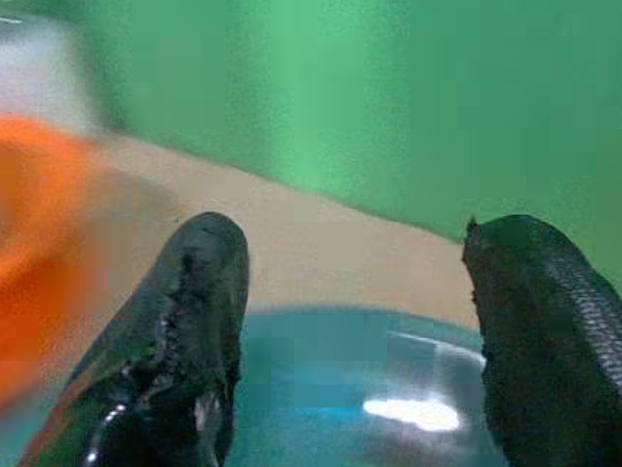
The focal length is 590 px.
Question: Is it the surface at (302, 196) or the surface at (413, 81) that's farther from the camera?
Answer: The surface at (302, 196).

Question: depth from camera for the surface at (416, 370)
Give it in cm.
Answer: About 18.2cm.

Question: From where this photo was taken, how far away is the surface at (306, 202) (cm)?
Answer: About 31.9cm.

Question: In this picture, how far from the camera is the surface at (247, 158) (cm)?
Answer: About 33.9cm.

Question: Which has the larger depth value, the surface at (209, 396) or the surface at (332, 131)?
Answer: The surface at (332, 131).

